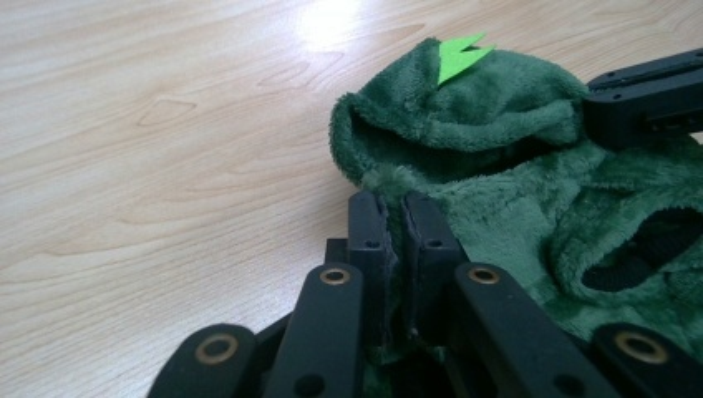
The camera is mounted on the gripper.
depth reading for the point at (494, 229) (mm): 124
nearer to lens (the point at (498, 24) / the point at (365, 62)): point at (365, 62)
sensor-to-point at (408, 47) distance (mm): 247
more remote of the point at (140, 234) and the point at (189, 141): point at (189, 141)
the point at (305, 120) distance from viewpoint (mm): 205
